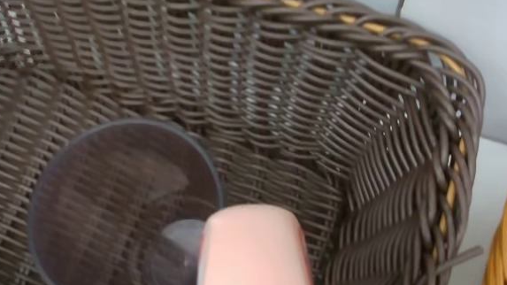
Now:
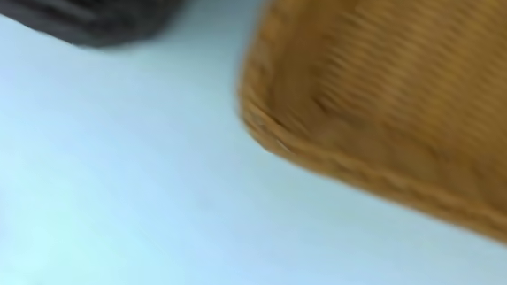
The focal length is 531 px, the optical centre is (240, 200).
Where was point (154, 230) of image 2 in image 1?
out of view
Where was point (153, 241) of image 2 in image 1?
out of view
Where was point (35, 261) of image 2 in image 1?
out of view
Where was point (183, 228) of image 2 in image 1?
out of view
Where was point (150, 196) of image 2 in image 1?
out of view
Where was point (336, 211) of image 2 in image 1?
out of view
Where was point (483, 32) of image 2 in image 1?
out of view
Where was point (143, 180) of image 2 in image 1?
out of view
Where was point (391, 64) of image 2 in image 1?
out of view
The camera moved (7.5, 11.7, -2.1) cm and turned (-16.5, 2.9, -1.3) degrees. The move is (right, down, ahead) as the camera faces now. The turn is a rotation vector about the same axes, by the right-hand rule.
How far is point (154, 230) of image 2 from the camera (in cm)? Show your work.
Same point in image 1: out of view, so can't triangulate
Depth by eye ≈ 32.3 cm
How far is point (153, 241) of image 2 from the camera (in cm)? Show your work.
Same point in image 1: out of view, so can't triangulate
Depth by eye ≈ 32.3 cm
